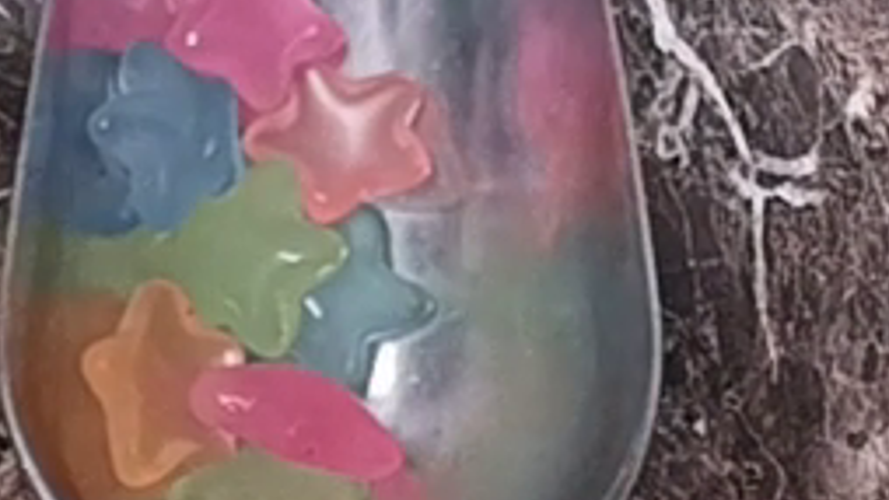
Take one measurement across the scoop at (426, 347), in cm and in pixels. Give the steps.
Physical size ≈ 6.0 cm
Edges: (5, 347), (656, 347)
Size in the image = 656 − 5 = 651 px
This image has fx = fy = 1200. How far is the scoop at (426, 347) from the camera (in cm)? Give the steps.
Depth = focal length × physical size ÷ size in the image = 1200 × 6.0 ÷ 651 = 11.1 cm
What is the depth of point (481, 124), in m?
0.116
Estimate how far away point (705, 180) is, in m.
0.273
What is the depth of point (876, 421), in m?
0.289
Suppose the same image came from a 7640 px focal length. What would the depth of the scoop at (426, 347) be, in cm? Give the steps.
Depth = focal length × physical size ÷ size in the image = 7640 × 6.0 ÷ 651 = 70.4 cm
